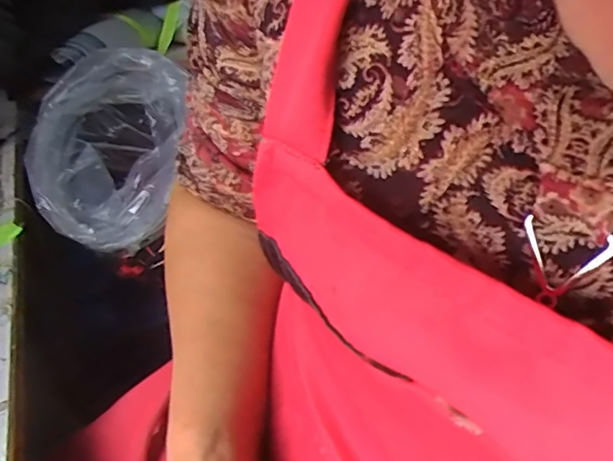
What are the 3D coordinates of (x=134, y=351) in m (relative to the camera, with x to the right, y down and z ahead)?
(-0.235, 0.165, 0.751)

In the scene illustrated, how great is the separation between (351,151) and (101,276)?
595mm

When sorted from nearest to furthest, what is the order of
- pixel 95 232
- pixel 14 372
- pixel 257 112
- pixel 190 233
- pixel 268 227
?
pixel 268 227 → pixel 257 112 → pixel 190 233 → pixel 14 372 → pixel 95 232

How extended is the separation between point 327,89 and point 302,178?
32 mm

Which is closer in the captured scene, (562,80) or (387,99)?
(562,80)

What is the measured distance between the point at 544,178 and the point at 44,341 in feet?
2.17

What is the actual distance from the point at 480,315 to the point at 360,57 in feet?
0.31

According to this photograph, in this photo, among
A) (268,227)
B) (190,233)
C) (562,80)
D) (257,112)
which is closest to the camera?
(562,80)

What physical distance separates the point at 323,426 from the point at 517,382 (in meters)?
0.13

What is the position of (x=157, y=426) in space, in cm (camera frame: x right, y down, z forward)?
(-10.5, 13.8, 38.8)

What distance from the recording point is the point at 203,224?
0.34 meters

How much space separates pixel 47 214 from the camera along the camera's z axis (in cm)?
67.0

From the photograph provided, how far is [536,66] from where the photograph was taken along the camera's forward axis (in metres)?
0.15

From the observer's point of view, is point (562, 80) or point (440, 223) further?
point (440, 223)

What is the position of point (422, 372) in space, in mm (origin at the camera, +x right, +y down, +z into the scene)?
(32, 39, 151)

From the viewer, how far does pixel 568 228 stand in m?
0.15

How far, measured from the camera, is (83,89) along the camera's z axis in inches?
28.93

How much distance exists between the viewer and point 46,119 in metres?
0.71

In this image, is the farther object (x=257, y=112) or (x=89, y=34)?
(x=89, y=34)

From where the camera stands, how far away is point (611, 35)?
0.15 metres

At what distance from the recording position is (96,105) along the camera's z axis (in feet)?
2.50

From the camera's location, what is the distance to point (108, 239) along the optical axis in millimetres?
649
